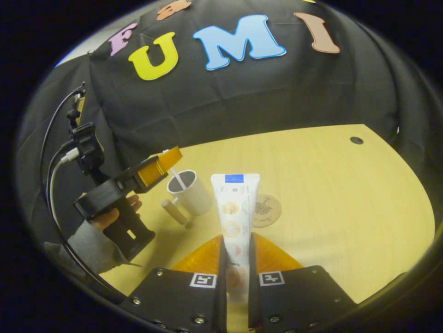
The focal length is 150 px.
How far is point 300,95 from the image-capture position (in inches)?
19.42

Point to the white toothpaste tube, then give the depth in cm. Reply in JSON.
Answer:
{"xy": [236, 202], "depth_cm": 11.0}

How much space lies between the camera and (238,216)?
0.111 metres

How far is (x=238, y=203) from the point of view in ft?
0.359

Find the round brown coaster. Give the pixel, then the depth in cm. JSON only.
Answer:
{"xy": [267, 210], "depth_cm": 30.5}

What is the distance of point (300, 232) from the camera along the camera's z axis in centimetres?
22.9

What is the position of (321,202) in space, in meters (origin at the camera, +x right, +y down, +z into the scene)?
(0.220, 0.090, 0.265)

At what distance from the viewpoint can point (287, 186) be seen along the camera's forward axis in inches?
13.48

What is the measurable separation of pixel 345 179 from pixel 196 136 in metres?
0.715

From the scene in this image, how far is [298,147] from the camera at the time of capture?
460 millimetres

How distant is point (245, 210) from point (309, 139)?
502 mm

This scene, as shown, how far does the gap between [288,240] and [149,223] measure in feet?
1.225

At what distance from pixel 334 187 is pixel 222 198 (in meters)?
0.322

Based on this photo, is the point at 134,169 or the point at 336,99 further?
the point at 336,99

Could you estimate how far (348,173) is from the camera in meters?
0.289

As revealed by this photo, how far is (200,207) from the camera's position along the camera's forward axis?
13.27 inches

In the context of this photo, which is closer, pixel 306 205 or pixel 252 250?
pixel 252 250

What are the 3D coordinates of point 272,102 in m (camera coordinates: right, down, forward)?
(0.214, -0.319, 0.563)

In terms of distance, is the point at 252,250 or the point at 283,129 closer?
the point at 252,250

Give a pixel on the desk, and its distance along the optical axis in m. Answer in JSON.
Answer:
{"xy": [346, 194], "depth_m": 0.248}

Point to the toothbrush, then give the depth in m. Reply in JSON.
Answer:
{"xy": [178, 179], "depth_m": 0.342}

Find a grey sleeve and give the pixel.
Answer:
(97,240)
